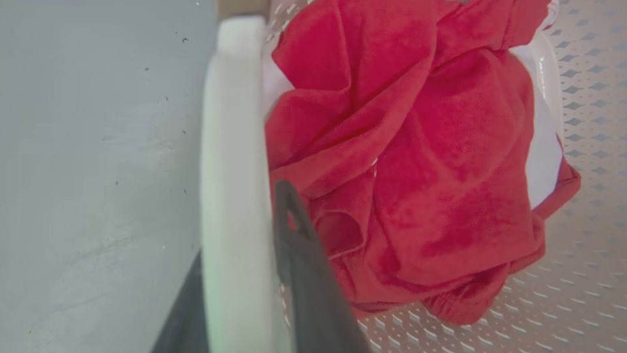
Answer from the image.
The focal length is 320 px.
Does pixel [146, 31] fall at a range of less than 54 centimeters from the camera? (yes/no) Yes.
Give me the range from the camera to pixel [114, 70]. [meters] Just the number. 0.207
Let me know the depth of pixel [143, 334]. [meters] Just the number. 0.224
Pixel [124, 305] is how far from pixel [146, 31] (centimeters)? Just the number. 20.1
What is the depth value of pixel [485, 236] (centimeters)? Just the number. 21.8
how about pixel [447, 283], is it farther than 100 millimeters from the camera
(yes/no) Yes.
